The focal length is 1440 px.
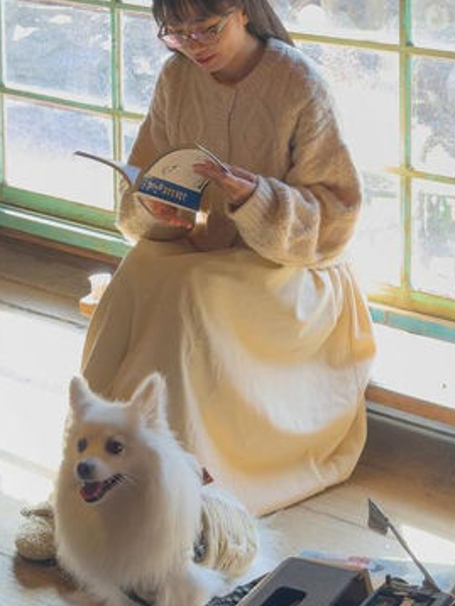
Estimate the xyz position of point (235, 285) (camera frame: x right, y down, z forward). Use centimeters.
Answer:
(2, -4, 344)

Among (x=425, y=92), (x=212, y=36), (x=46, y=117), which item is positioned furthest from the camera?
(x=46, y=117)

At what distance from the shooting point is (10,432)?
4010 mm

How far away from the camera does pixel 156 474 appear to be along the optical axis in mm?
2796

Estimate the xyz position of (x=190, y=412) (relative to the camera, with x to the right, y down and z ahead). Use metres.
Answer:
(-0.09, 0.25, 3.38)

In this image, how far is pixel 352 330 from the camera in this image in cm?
369

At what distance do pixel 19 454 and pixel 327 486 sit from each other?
0.83 metres

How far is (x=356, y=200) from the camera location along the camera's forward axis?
351 centimetres

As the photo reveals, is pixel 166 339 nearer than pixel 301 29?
Yes

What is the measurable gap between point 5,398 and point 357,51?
142cm

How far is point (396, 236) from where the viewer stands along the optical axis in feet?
13.6

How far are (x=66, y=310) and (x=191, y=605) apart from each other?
194 cm

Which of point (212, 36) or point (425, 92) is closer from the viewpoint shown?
point (212, 36)

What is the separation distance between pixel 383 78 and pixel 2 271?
1682 mm

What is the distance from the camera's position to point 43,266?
506 cm

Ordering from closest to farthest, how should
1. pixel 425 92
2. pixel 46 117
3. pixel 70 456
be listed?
1. pixel 70 456
2. pixel 425 92
3. pixel 46 117

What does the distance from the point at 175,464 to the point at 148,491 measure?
0.08 meters

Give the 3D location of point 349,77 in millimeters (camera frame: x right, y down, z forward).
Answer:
(347, -642, 4081)

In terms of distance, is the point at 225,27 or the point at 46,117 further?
the point at 46,117

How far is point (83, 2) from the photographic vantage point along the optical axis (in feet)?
15.3

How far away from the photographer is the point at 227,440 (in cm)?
349

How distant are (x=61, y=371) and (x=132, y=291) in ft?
3.13

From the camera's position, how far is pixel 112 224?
4853mm
